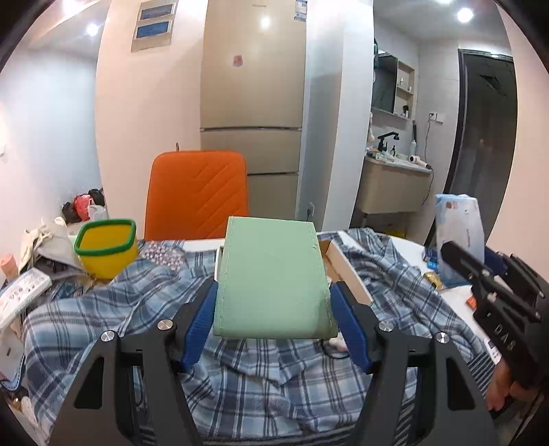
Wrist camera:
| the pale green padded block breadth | 7 centimeters |
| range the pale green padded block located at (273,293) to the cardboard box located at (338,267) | 32 centimeters |
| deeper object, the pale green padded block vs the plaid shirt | the plaid shirt |
